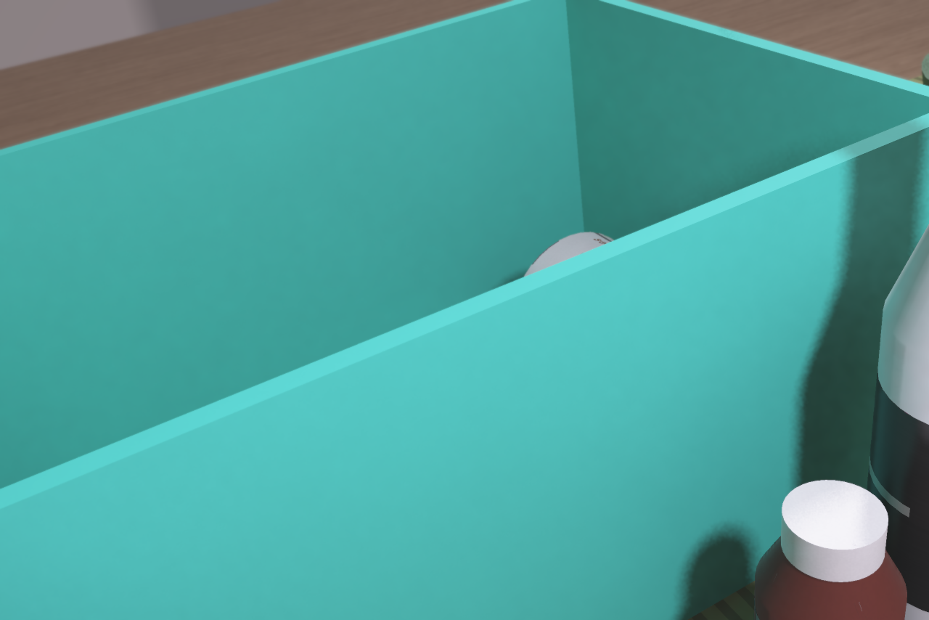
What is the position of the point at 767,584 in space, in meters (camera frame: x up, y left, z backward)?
(-0.085, -0.094, -0.327)

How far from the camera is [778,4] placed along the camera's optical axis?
378.3 centimetres

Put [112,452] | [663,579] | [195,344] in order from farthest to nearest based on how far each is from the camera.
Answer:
[195,344] → [663,579] → [112,452]

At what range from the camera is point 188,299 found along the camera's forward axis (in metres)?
0.53

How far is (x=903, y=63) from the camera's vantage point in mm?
3152

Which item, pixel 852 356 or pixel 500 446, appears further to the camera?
pixel 852 356

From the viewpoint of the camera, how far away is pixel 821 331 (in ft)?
1.24

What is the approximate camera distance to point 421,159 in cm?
56.3

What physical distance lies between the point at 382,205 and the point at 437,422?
0.899ft

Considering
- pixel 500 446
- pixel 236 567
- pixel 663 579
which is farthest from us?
pixel 663 579

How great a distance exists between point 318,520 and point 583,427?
0.09 meters

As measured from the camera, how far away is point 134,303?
516 millimetres

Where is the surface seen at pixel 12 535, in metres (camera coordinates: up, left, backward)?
(-0.054, 0.108, -0.253)

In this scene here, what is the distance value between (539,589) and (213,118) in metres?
0.27

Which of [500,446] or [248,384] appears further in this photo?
[248,384]

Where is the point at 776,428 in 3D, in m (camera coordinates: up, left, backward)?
(-0.044, -0.115, -0.388)

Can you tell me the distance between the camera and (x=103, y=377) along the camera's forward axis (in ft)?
1.72

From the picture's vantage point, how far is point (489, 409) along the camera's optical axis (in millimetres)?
314

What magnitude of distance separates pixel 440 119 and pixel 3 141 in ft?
11.31

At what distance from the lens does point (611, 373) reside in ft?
1.09

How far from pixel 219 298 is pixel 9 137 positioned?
11.353ft

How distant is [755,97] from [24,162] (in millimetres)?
322

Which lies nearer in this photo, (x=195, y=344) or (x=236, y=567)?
(x=236, y=567)
